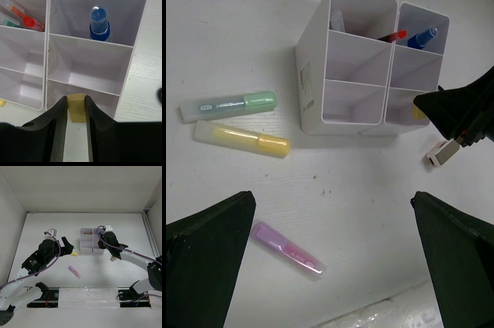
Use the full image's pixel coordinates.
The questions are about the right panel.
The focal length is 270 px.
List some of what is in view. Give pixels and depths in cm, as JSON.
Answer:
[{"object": "table", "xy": [363, 178], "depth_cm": 43.3}]

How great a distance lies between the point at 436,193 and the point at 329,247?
0.796 feet

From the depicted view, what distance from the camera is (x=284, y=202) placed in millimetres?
372

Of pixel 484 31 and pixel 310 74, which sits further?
pixel 484 31

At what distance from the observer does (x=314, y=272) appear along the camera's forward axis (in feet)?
1.229

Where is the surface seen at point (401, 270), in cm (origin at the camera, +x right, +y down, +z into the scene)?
(12.1, 18.1, 44.3)

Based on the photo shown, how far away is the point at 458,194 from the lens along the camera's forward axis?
529 mm

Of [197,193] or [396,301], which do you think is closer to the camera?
[197,193]

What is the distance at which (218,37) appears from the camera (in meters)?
0.362

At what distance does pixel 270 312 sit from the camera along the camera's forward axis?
1.130ft

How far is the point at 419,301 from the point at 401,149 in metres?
0.266

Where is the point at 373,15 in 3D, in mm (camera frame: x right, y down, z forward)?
(58, -197, 353)

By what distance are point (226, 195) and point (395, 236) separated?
10.81 inches

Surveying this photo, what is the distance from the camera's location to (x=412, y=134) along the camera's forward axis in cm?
49.3

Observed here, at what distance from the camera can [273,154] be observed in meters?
0.371

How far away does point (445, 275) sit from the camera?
103mm

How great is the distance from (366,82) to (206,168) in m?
0.250

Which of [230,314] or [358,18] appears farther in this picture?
[358,18]
